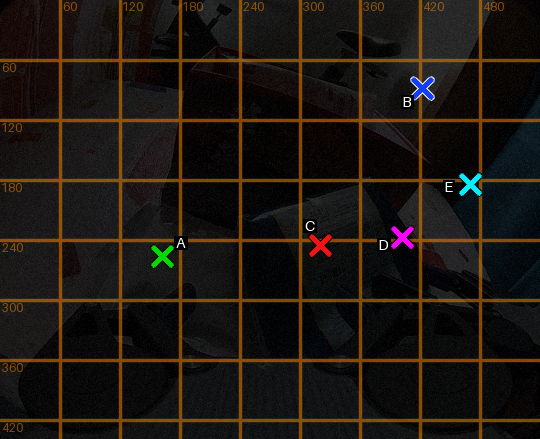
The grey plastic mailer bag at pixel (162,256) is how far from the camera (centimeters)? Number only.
17.8
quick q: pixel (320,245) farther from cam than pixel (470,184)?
No.
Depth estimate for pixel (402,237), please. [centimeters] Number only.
20.1
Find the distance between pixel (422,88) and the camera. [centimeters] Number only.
63.0
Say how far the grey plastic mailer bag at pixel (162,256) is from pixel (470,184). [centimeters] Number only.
98.4
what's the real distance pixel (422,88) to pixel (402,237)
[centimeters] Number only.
75.5
